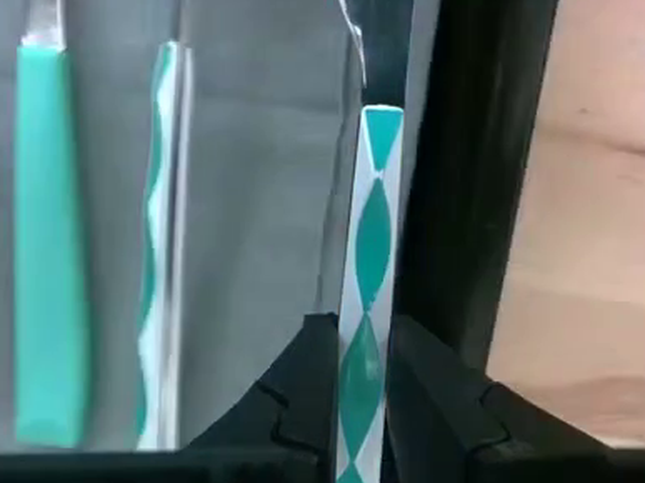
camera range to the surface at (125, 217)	14.1 centimeters
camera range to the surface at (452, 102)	12.1 centimeters
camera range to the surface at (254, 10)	12.1 centimeters
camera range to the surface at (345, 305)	9.8 centimeters
